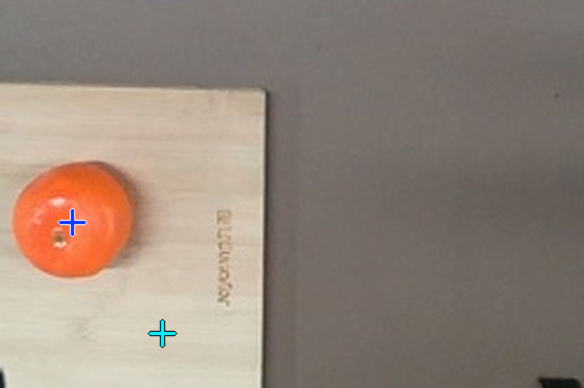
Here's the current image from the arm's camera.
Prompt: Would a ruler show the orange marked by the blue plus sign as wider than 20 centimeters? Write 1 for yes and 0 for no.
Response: 0

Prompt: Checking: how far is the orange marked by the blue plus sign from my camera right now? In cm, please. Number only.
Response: 56.9

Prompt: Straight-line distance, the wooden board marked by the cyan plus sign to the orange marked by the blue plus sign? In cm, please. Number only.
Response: 12.3

